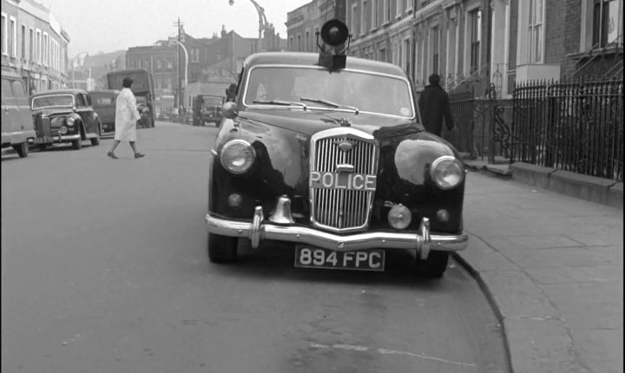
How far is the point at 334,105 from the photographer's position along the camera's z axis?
7.23 m

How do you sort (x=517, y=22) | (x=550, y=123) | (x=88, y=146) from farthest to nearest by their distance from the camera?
(x=88, y=146) → (x=517, y=22) → (x=550, y=123)

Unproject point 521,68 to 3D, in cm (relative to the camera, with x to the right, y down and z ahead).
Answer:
(456, -259, 1797)

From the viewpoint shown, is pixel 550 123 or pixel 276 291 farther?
pixel 550 123

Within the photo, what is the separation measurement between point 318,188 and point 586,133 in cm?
620

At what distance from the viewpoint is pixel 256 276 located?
6336 mm

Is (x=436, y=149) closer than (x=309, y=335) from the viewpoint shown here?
No

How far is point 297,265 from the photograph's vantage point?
6.10 meters

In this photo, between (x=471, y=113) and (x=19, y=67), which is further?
(x=471, y=113)

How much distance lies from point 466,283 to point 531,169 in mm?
6382

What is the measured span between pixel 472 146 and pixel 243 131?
1172 cm

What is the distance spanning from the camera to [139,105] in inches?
1900

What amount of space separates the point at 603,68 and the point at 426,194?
418 inches

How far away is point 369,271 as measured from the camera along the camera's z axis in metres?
6.74

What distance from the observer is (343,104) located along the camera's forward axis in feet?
24.0

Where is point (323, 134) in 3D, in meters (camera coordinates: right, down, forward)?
(0.08, -0.38, 5.90)

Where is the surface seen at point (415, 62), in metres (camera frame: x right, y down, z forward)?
(4.19, -5.08, 33.56)

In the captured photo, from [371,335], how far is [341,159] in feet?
4.83

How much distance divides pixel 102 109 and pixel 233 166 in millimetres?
30351

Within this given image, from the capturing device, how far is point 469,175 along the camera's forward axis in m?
15.0

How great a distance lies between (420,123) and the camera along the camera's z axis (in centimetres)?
741

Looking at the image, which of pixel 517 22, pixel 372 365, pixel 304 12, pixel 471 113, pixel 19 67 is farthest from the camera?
pixel 304 12

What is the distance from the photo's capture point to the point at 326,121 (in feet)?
21.1
